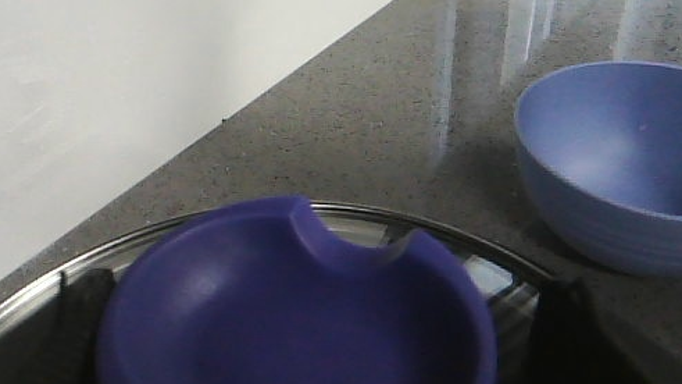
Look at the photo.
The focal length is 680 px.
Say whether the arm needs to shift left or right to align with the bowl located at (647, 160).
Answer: Right
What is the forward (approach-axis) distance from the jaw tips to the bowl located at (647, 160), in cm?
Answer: 30.0 cm
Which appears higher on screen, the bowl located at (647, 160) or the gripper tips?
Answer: The bowl located at (647, 160)
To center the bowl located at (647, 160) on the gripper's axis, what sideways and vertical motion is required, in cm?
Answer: Right 20.3 cm, then down 10.1 cm
